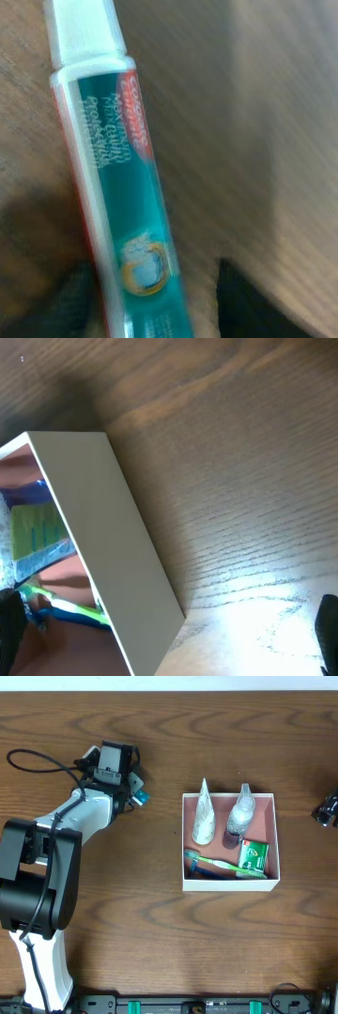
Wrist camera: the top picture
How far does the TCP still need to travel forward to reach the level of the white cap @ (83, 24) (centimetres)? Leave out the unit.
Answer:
2.4
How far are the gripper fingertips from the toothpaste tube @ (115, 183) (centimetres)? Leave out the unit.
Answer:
3.2
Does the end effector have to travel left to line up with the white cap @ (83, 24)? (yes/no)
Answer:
yes
